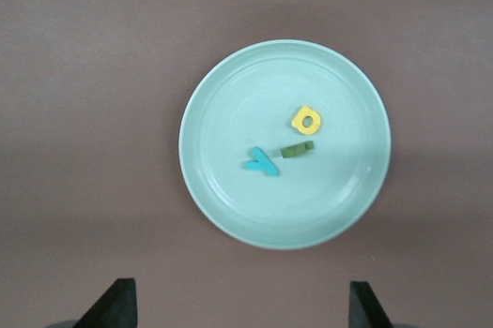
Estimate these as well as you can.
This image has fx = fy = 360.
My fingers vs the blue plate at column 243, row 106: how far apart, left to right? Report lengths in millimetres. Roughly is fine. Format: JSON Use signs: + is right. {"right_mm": -13}
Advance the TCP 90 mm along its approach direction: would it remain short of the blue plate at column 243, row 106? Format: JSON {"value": true}
